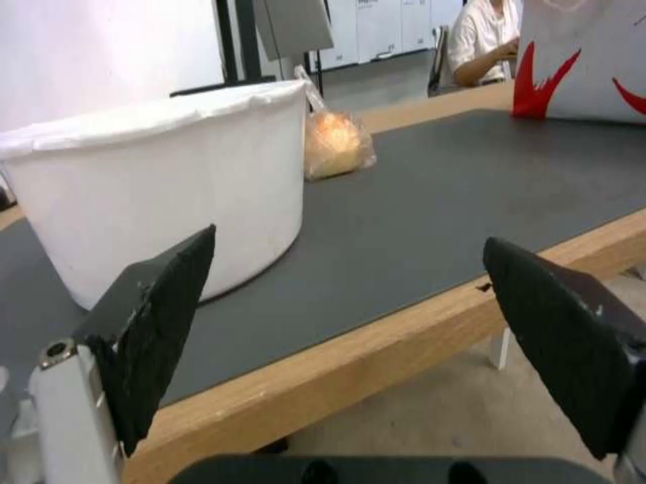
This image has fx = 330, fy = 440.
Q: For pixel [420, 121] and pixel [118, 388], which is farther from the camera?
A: Pixel [420, 121]
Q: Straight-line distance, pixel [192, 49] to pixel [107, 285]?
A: About 59.1 centimeters
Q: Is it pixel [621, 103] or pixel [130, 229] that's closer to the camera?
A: Pixel [130, 229]
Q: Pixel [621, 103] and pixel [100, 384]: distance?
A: About 56.3 centimeters
